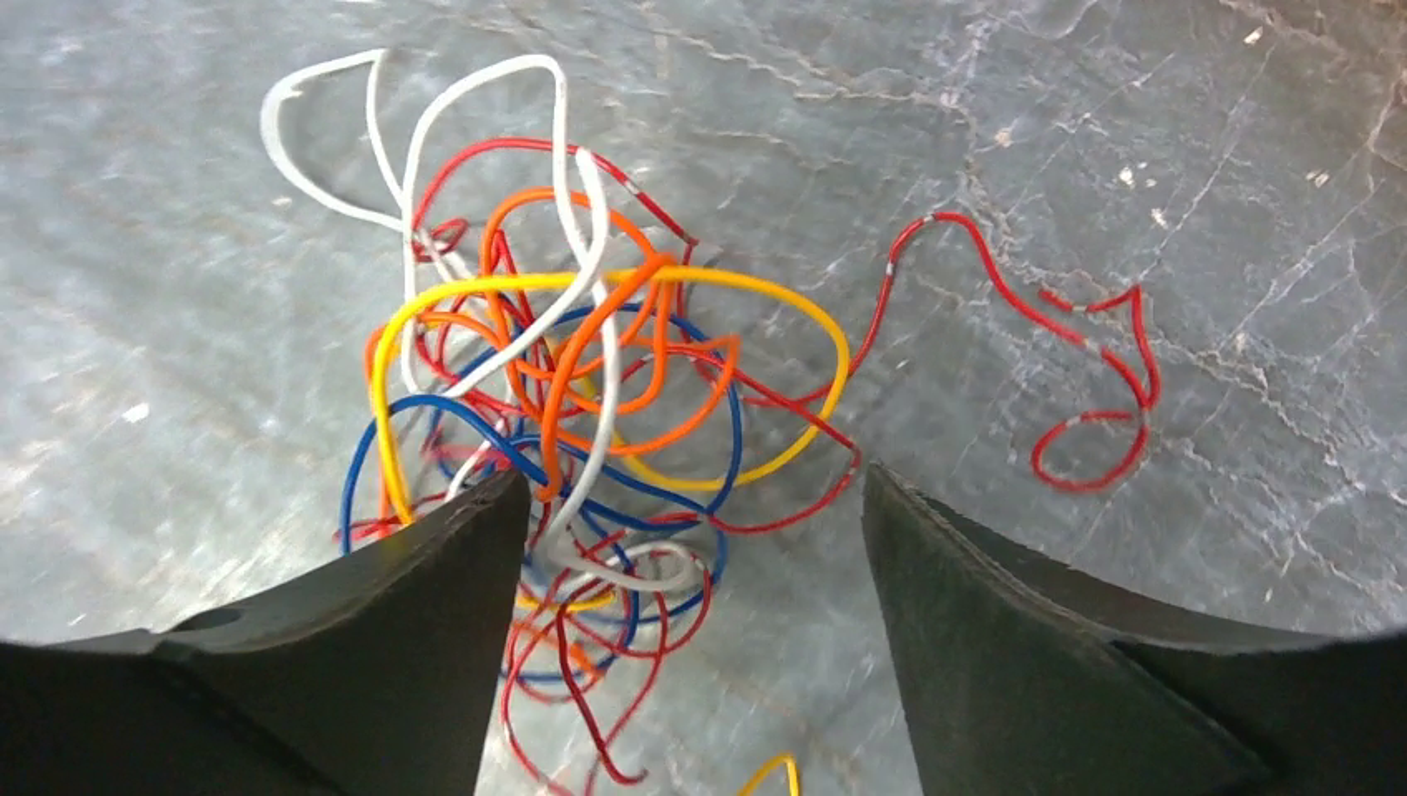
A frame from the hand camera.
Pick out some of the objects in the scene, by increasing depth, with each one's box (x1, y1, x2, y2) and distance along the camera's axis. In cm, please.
- orange wire: [538, 254, 674, 499], 14.9 cm
- orange wire: [524, 335, 740, 456], 16.4 cm
- orange wire: [480, 187, 654, 415], 16.8 cm
- white wire: [559, 541, 707, 594], 17.2 cm

